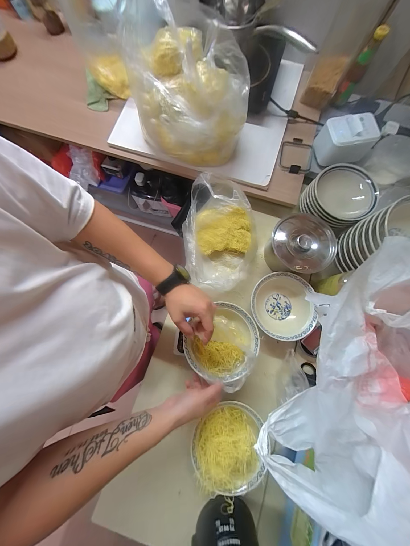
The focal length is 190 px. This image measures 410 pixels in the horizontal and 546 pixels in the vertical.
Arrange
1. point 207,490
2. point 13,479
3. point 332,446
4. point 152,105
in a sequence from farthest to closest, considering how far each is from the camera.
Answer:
point 152,105 → point 207,490 → point 332,446 → point 13,479

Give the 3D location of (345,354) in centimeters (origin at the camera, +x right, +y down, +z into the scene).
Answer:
(24.0, 13.9, 32.0)

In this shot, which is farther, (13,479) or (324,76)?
(324,76)

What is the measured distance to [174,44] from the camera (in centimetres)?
43.7

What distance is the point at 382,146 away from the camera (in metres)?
0.580

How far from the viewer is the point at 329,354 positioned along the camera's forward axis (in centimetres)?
31.6

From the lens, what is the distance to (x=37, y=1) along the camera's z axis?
758 millimetres

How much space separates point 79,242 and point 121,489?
62.7 centimetres

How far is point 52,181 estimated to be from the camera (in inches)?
10.60

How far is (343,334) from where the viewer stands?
32.0 centimetres

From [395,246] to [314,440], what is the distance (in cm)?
36.0

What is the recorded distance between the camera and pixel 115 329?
315 millimetres

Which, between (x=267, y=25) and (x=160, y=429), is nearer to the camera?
(x=160, y=429)

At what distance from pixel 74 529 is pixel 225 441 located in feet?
5.587

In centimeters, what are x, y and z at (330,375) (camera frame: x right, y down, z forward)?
(20.9, 17.2, 31.4)

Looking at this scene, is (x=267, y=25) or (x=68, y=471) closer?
(x=68, y=471)

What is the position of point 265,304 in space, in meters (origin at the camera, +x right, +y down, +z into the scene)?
(0.186, 0.097, 0.575)

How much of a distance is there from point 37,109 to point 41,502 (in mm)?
1077

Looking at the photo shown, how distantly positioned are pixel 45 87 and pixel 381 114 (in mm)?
1177

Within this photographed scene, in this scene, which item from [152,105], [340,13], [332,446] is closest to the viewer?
[332,446]

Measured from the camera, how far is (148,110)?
1.630ft

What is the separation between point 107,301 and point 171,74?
59.9cm

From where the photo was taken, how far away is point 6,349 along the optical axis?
19.6 cm
